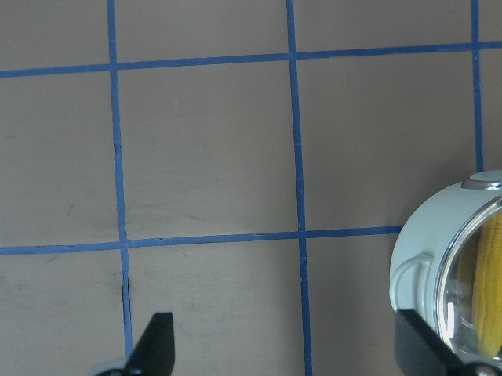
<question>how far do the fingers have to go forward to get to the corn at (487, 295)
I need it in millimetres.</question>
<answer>About 242 millimetres.</answer>
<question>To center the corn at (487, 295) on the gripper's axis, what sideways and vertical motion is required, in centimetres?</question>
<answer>The in-plane displacement from the gripper axis to the corn at (487, 295) amounts to 25.4 centimetres right and 9.0 centimetres down.</answer>
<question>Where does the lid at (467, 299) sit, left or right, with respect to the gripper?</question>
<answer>Easy: right.</answer>
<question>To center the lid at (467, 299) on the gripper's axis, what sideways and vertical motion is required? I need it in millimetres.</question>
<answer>The in-plane displacement from the gripper axis to the lid at (467, 299) amounts to 245 millimetres right and 104 millimetres down.</answer>
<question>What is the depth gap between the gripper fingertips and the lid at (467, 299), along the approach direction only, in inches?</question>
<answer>10.4 inches ahead.</answer>
